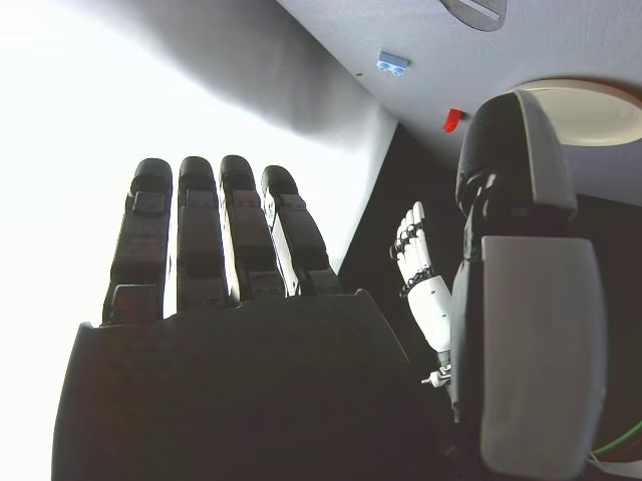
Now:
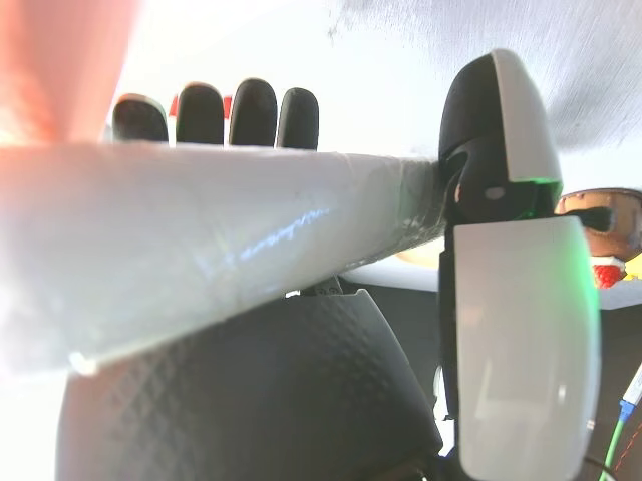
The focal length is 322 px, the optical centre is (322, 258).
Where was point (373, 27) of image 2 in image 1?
out of view
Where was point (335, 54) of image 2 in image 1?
out of view
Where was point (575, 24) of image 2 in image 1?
out of view
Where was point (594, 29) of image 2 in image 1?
out of view
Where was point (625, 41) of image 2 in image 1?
out of view
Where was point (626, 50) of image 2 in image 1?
out of view
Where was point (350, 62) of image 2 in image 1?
out of view
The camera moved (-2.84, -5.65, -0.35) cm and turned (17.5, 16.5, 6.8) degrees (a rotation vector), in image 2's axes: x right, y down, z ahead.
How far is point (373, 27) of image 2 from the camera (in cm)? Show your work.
Same point in image 1: out of view, so can't triangulate
Estimated depth ≈ 12.9 cm
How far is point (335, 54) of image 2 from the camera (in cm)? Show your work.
Same point in image 1: out of view, so can't triangulate
Estimated depth ≈ 14.6 cm
